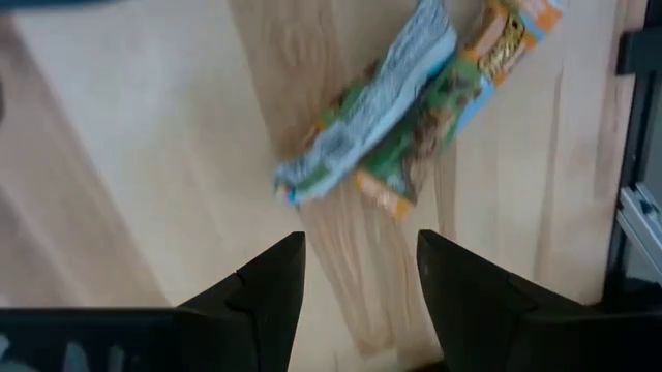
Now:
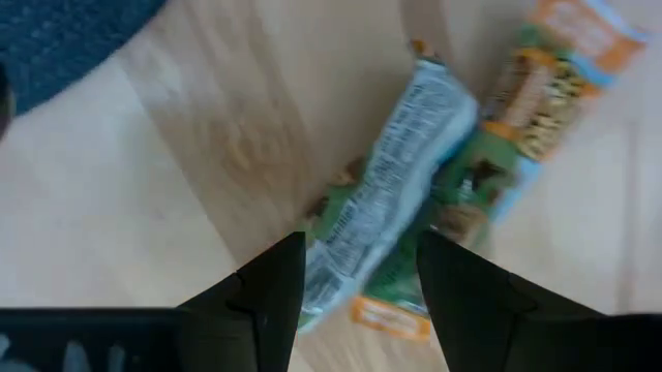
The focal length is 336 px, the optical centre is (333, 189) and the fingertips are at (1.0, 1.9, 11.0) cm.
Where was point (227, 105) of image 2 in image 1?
[286, 13]
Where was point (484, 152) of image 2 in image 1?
[459, 69]
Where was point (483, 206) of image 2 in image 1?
[455, 104]
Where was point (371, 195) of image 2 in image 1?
[378, 92]
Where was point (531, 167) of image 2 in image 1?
[489, 84]
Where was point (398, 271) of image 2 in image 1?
[390, 155]
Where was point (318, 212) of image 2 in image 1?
[339, 102]
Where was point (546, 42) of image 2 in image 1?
[506, 1]
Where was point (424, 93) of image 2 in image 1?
[423, 19]
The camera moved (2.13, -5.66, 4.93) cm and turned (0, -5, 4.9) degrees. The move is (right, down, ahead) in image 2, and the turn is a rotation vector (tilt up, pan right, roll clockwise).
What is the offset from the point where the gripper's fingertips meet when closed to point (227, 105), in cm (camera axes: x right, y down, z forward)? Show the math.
Match in image 1: (286, 13)
Lens distortion: small
Without the rotation = (286, 13) rotated by (0, 5, -4.9) degrees = (301, 18)
Parallax in y = 18 − 105 = -87 px
Pixels from centre = 18 − 189 = -171 px
Depth = (focal length × move down − pixels from centre × move ahead) ÷ parallax = (336 × (-5.66) − (-171) × 4.93) ÷ (-87) = (-1901.76 − (-843.03)) ÷ (-87) = -1058.73 ÷ (-87) = 12.2 cm
Right of the camera = (x − centre x) × depth ÷ focal length = (227 − 333) × 12.2 ÷ 336 = -3.8 cm
Down from the camera = (y − centre y) × depth ÷ focal length = (105 − 189) × 12.2 ÷ 336 = -3.0 cm
From the fingertips = (right, down, depth) − fingertips = (-3.8, -3.0, 12.2) − (1.0, 1.9, 11.0) = (-4.8, -4.9, 1.2) cm
Between the fingers? no
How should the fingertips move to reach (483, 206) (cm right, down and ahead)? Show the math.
Match in image 1: (455, 104)
Lens distortion: small
Without the rotation = (455, 104) rotated by (0, 5, -4.9) degrees = (481, 89)
Parallax in y = 89 − 206 = -117 px
Pixels from centre = 89 − 189 = -100 px
Depth = (focal length × move down − pixels from centre × move ahead) ÷ parallax = (336 × (-5.66) − (-100) × 4.93) ÷ (-117) = (-1901.76 − (-493)) ÷ (-117) = -1408.76 ÷ (-117) = 12.0 cm
Right of the camera = (x − centre x) × depth ÷ focal length = (483 − 333) × 12.0 ÷ 336 = 5.4 cm
Down from the camera = (y − centre y) × depth ÷ focal length = (206 − 189) × 12.0 ÷ 336 = 0.6 cm
From the fingertips = (right, down, depth) − fingertips = (5.4, 0.6, 12.0) − (1.0, 1.9, 11.0) = (4.4, -1.3, 1.0) cm
Between the fingers? no
